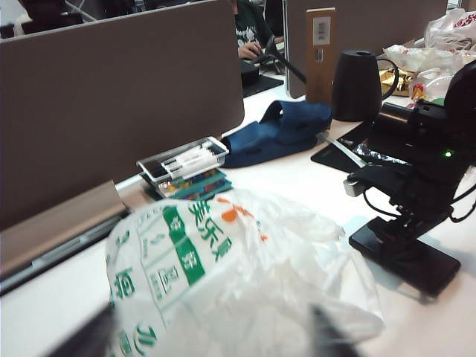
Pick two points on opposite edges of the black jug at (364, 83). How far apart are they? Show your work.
True span ≈ 18.3 cm
Edges: (355, 121), (372, 52)
Apparent span = √((372 − 355)² + (121 − 52)²) = 71 px
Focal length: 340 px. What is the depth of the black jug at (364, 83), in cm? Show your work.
Distance from the camera = focal length × true span / apparent span = 340 × 18.3 / 71 = 87.6 cm
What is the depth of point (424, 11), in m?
1.407
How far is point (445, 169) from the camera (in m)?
0.376
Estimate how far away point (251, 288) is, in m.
0.253
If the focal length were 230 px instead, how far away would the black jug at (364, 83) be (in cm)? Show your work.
Distance from the camera = focal length × true span / apparent span = 230 × 18.3 / 71 = 59.3 cm
